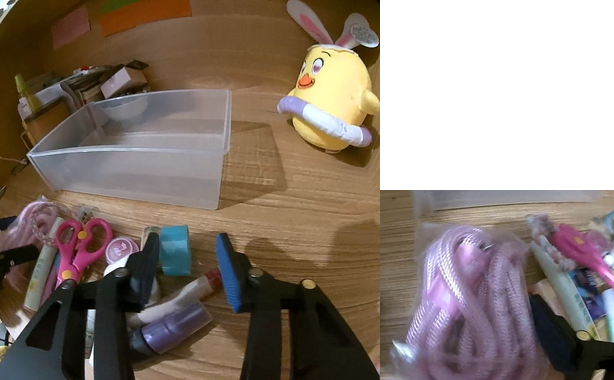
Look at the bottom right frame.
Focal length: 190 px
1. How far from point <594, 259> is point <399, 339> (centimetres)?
~15.8 cm
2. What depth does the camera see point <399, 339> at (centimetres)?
~10.2 cm
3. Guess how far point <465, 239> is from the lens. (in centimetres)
~11.2 cm
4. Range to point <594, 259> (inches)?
~5.7 in
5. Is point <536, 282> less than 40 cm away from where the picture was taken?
yes
